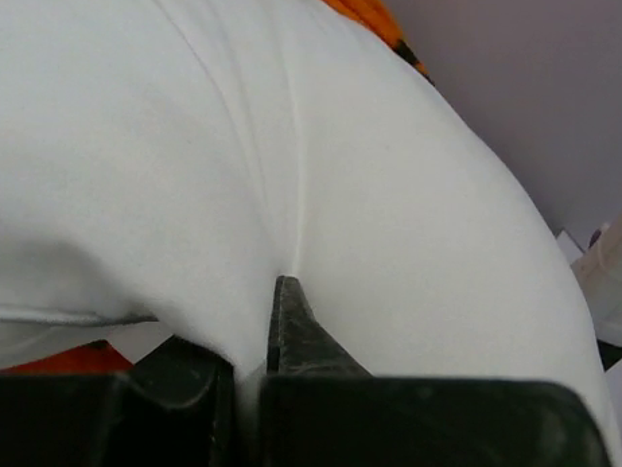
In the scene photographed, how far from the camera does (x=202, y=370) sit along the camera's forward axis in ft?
0.263

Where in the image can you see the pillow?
(201, 144)

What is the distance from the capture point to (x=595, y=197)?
2.303ft

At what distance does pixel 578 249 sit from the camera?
2.445 ft

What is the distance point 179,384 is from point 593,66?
71.0 centimetres

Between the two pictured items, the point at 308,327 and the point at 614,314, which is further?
the point at 614,314

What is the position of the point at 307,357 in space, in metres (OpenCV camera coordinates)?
(0.000, 0.020, 0.087)

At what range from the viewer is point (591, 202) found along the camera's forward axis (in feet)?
2.326

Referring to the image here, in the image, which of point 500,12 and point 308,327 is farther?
point 500,12

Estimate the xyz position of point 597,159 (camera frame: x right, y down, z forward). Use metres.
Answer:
(0.370, -0.096, 0.682)

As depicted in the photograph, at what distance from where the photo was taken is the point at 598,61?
24.97 inches

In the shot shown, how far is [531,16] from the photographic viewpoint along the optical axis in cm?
65.8

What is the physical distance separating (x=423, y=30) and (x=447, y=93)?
96 millimetres

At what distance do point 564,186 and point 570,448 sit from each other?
77.0 cm

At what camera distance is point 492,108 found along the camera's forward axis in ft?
2.410

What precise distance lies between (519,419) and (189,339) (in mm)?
71

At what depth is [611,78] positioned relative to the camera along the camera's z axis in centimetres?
63.4

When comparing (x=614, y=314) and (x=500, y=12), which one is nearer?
(x=614, y=314)
